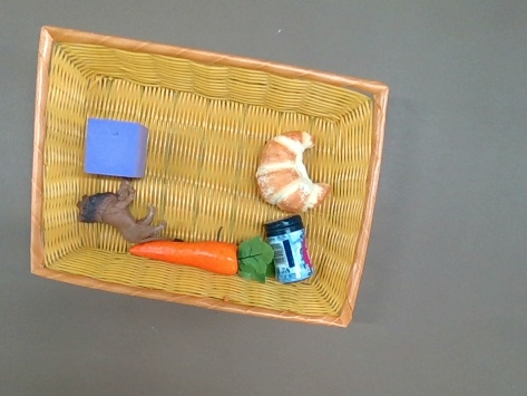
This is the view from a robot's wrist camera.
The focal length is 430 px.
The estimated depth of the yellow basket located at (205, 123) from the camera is 55.1 cm.
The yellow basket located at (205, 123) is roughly 39.9 cm across.
